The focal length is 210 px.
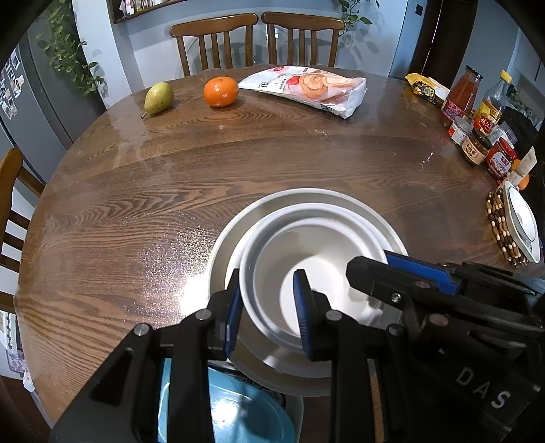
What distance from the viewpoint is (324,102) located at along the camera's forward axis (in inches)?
11.16

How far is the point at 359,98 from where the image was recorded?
0.283 metres

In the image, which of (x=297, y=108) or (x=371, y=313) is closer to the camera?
(x=371, y=313)

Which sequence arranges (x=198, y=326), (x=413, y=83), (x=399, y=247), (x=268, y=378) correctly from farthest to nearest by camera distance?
(x=413, y=83) → (x=399, y=247) → (x=268, y=378) → (x=198, y=326)

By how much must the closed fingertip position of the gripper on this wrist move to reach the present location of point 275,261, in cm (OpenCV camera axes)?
(0.1, -1.0, 0.2)

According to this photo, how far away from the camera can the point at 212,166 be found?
24.6cm

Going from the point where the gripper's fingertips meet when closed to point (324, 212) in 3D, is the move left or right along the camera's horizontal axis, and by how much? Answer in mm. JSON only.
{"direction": "right", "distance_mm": 32}

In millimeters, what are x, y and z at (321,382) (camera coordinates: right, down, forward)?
(27, 92, 92)

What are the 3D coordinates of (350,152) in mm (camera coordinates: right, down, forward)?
(107, -98, 265)

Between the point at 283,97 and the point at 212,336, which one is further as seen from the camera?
the point at 283,97

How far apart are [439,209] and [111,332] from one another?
0.427m

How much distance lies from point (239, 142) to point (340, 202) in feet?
0.584

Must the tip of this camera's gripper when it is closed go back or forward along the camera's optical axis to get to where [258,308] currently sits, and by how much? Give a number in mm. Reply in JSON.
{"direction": "back", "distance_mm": 28}

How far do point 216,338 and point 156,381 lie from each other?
0.030 m

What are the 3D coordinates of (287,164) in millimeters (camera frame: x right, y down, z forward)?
(18, -71, 249)

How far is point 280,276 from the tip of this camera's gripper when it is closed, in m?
0.010

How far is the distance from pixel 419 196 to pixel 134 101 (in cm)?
62.9

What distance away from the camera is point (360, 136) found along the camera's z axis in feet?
0.939

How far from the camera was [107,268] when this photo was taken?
177 millimetres

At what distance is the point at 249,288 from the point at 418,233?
0.688ft

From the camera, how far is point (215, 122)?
0.296 meters

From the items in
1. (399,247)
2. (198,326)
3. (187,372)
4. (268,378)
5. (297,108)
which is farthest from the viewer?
(297,108)

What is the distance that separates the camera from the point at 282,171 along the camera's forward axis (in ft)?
0.797

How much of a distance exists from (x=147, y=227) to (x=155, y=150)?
0.136 meters

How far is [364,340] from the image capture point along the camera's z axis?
66mm

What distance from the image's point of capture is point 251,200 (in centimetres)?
22.1

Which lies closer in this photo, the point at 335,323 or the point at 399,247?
the point at 335,323
